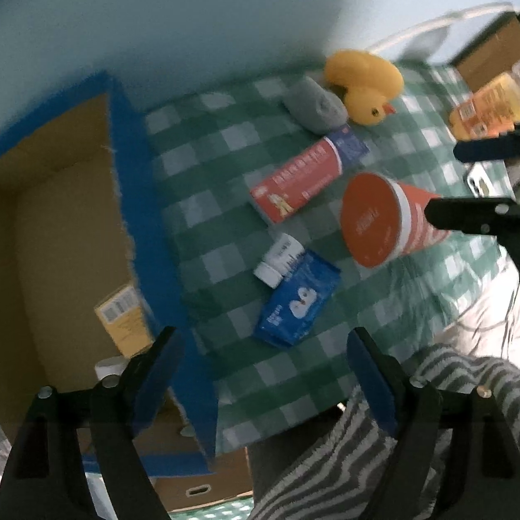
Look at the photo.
In reality, the blue packet near x=298, y=298 is 45 millimetres wide.
The physical width of the small white bottle near x=285, y=252 comes out to 25 millimetres.
At its longest, the small white bottle near x=285, y=252 measures roughly 45 millimetres.
End to end, the blue packet near x=298, y=298 spans about 92 millimetres.
